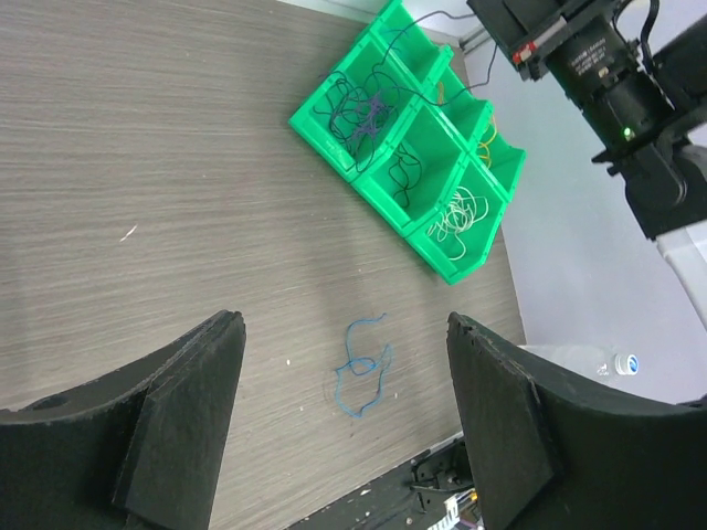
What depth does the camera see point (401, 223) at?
Estimated at 65.3 centimeters.
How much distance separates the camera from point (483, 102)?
Depth: 76.7 centimeters.
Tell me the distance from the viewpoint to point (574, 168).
Somewhere near 78.3 centimeters.
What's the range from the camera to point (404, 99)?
Depth: 66.6 centimeters.
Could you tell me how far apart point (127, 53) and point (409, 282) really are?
Close to 48.5 centimeters.
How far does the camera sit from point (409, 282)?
Point (409, 282) sits about 69.5 centimeters away.
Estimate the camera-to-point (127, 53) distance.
Looks like 49.4 centimeters.
